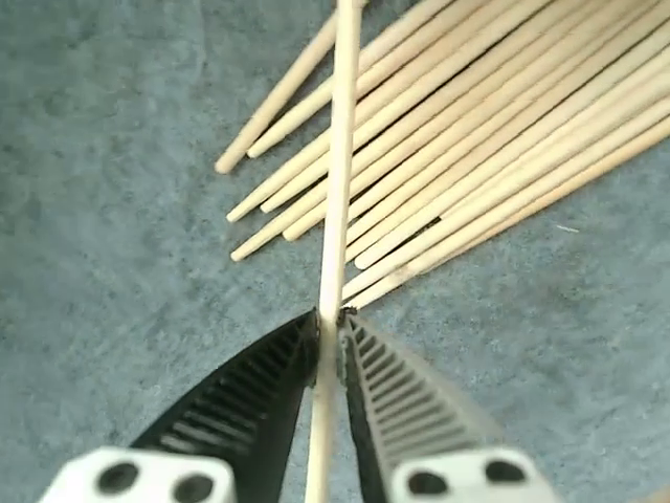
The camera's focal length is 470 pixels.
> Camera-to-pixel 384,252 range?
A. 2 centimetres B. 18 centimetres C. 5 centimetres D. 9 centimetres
B.
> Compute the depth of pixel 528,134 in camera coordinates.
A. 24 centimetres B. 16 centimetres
B.
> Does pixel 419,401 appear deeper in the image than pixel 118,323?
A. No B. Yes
A.
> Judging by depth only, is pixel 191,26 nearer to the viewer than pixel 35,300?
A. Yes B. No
A.
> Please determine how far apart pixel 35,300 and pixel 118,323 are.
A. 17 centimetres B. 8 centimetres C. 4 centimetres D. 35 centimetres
C.
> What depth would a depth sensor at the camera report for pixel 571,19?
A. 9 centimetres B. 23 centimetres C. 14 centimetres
C.
